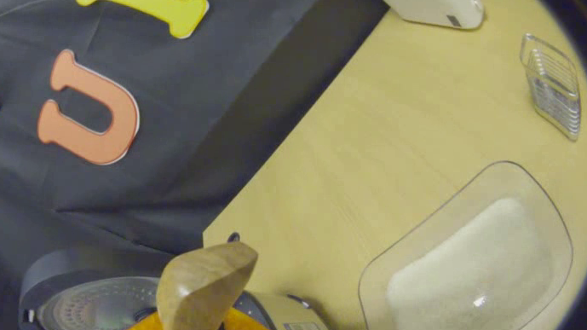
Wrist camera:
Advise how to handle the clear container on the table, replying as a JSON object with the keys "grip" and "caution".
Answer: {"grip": "hold it firmly by its sides and keep it level", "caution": "move it slowly so the white granular contents don't spill"}
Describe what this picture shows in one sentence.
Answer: A wrist or gripper camera looks down at a light wooden tabletop partly covered by black fabric, with colourful letter shapes, a clear container of white granular material, a wire rack-like object and a wooden piece near the bottom edge.
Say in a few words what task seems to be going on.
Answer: Possibly scooping white granules; unclear from one frame
Who is nearer to the camera, pixel (162, 37) or pixel (275, 153)? Answer in a sentence.
Answer: Of pixel (162, 37) and pixel (275, 153), the shallower in depth is pixel (162, 37).
depth of the spot @ (203, 294)
Answer in a sentence.
Answer: The camera is separated from the spot @ (203, 294) by 0.080 metres.
